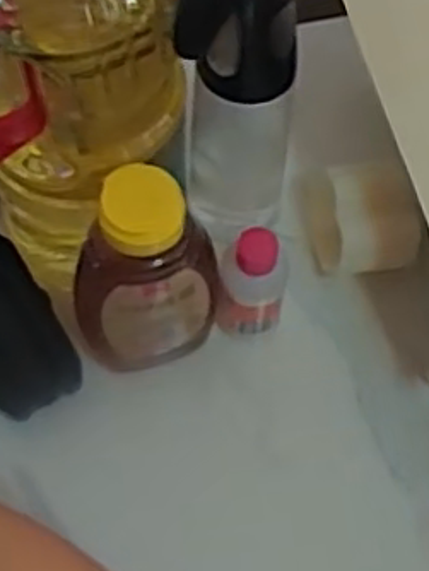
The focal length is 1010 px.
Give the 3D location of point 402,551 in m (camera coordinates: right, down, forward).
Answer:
(0.102, 0.144, 0.551)

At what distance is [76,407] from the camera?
0.586 meters

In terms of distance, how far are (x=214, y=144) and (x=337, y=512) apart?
23.2cm

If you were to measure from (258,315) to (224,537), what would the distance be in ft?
0.402

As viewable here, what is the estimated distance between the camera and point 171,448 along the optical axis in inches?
22.78

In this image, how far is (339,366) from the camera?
0.605 metres

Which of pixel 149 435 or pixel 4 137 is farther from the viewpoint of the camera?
pixel 149 435

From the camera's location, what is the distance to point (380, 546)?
1.814 feet

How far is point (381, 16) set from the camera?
558 millimetres

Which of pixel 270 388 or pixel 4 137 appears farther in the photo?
pixel 270 388

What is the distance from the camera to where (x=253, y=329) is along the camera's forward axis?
595 mm

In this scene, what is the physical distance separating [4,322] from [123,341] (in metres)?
0.081

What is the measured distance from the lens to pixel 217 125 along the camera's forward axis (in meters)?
0.619

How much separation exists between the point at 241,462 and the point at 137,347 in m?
0.088

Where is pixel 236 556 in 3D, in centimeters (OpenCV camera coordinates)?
(1.2, 14.6, 55.2)

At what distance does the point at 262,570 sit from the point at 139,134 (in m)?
0.241

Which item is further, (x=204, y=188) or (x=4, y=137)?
(x=204, y=188)

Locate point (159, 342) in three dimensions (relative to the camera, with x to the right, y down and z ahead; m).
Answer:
(-0.030, 0.032, 0.569)

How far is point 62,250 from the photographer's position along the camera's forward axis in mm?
602

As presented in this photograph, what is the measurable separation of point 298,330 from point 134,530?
0.495ft

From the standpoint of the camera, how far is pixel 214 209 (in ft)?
2.063
